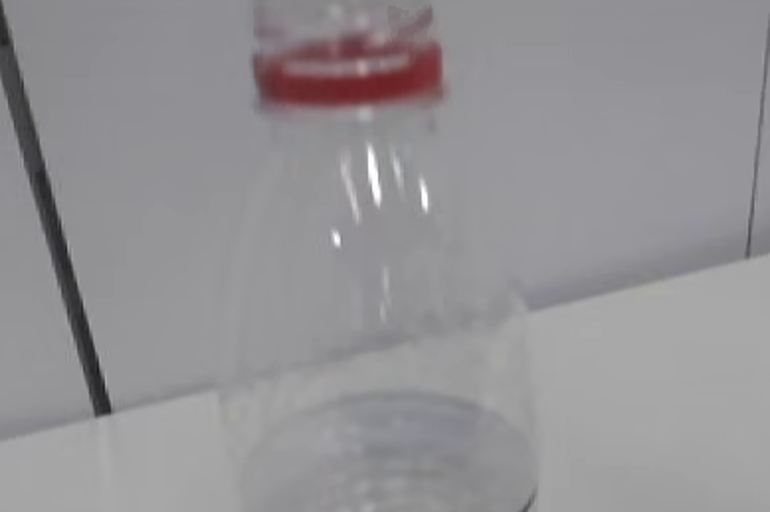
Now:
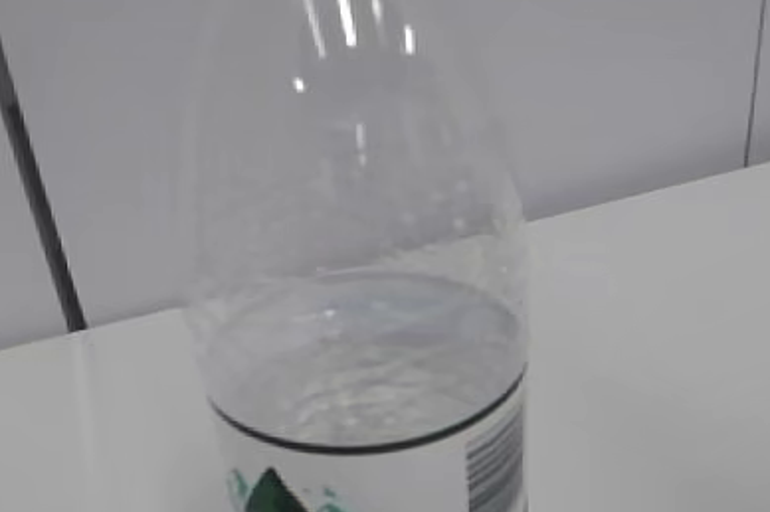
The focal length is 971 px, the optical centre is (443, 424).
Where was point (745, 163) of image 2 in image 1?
[746, 253]
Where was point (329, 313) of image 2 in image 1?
[359, 444]
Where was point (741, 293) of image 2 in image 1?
[743, 383]
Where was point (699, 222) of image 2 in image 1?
[703, 311]
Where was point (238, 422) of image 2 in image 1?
out of view
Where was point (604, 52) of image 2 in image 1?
[612, 151]
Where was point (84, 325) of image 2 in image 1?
[113, 407]
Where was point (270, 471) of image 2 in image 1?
out of view
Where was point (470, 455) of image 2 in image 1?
out of view
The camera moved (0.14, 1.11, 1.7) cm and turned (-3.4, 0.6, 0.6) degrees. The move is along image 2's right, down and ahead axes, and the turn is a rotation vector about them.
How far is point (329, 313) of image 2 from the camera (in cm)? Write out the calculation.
Match in image 1: (359, 444)
Lens distortion: small
Corrected for the turn = (359, 444) rotated by (3.4, -0.6, -0.6) degrees = (349, 387)
Disparity in y = 387 − 313 = 74 px
Pixels from centre = 387 − 424 = -37 px
Depth = (focal length × move down − pixels from centre × move ahead) ÷ disparity = (971 × 1.11 − (-37) × 1.7) ÷ 74 = (1077.81 − (-62.9)) ÷ 74 = 1140.71 ÷ 74 = 15.4 cm
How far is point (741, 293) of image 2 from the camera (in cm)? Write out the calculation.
Match in image 1: (743, 383)
Lens distortion: small
Corrected for the turn = (743, 383) rotated by (3.4, -0.6, -0.6) degrees = (732, 322)
Disparity in y = 322 − 293 = 29 px
Pixels from centre = 322 − 424 = -102 px
Depth = (focal length × move down − pixels from centre × move ahead) ÷ disparity = (971 × 1.11 − (-102) × 1.7) ÷ 29 = (1077.81 − (-173.4)) ÷ 29 = 1251.21 ÷ 29 = 43.1 cm
